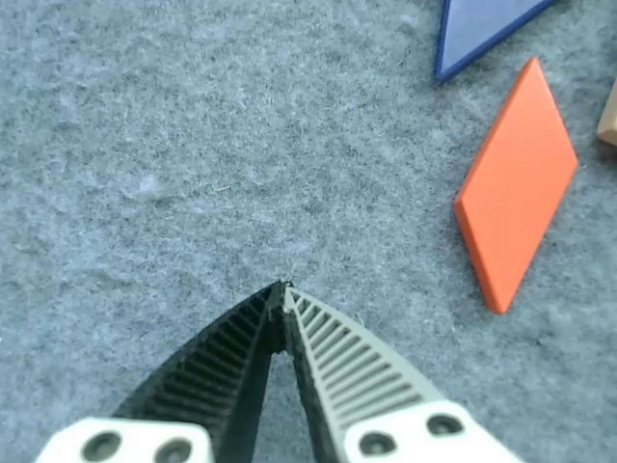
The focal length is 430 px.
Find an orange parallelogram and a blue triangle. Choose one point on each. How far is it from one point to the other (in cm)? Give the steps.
Orange parallelogram: at (523, 168), depth ≈ 12.4 cm
Blue triangle: at (474, 24), depth ≈ 12.8 cm
Gap across the image ≈ 4.4 cm
Depth gap = 12.8 - 12.4 = 0.4 cm
Total distance = √(gap across the image² + depth gap²) = √(4.4² + 0.4²) = 4.4 cm
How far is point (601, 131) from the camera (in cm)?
12.6
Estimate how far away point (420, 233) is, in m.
0.13
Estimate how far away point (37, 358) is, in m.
0.14
